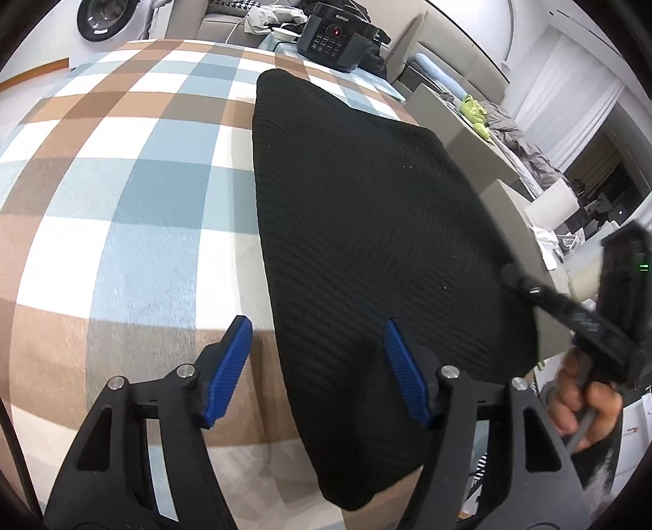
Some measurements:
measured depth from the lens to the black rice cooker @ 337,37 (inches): 26.1
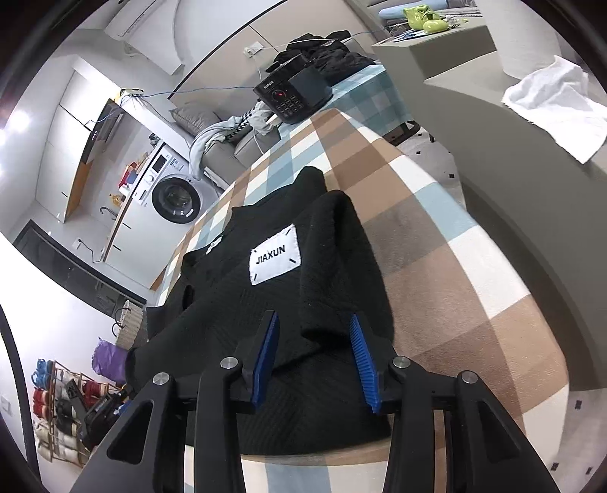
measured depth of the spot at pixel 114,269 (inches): 87.1
